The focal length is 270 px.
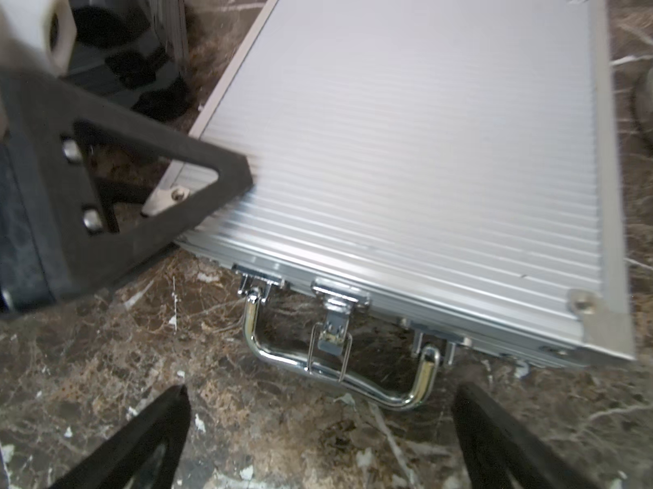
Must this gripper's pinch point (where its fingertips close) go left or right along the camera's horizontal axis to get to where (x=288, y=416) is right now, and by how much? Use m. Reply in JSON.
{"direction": "left", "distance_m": 0.020}

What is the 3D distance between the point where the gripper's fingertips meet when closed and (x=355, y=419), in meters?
0.07

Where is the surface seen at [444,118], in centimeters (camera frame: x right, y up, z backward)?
(5.9, 5.9, -13.8)

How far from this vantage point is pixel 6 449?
0.16 metres

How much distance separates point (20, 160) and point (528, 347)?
18.4 centimetres

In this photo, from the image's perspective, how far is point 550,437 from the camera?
0.14 metres

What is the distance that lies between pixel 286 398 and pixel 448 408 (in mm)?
87

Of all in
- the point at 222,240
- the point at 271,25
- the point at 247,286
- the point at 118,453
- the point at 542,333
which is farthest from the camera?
the point at 271,25

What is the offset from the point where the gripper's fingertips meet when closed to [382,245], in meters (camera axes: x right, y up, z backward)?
(0.025, 0.050, -0.021)

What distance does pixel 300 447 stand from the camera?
14.5cm

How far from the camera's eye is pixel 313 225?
0.12 m

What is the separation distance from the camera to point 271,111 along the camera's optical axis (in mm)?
151

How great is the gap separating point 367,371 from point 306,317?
0.149 feet

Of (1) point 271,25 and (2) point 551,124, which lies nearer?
(2) point 551,124

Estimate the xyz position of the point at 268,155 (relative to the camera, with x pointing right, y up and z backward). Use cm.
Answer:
(-3.0, 4.3, -14.0)

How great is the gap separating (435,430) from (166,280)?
0.18 metres

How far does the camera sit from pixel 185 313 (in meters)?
0.18

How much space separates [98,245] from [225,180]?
0.05 m

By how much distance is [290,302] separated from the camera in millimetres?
174

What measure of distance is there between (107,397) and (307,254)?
155mm

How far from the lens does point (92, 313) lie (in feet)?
0.60

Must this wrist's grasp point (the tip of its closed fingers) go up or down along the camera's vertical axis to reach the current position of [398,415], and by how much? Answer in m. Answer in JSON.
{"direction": "down", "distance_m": 0.034}

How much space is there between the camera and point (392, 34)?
0.543 feet

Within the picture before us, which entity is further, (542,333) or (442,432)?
(442,432)

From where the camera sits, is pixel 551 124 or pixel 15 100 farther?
pixel 551 124

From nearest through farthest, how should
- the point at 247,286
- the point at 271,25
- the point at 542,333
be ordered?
the point at 542,333 < the point at 247,286 < the point at 271,25

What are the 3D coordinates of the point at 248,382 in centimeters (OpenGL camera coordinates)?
(-4.5, -7.5, -15.9)
